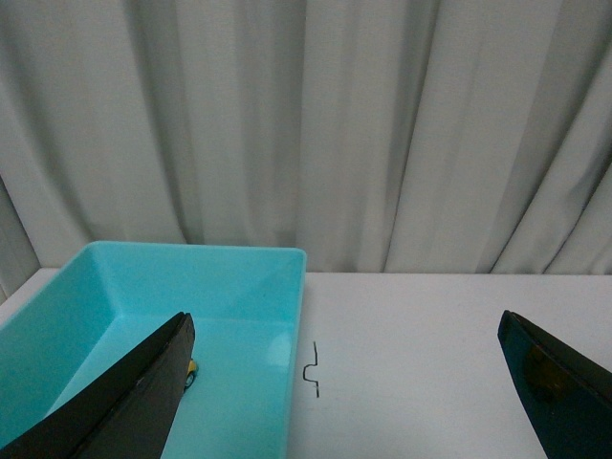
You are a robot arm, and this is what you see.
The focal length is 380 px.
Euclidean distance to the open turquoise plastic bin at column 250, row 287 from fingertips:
343 millimeters
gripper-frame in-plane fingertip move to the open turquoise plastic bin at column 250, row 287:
left by 72 millimeters, then down by 200 millimeters
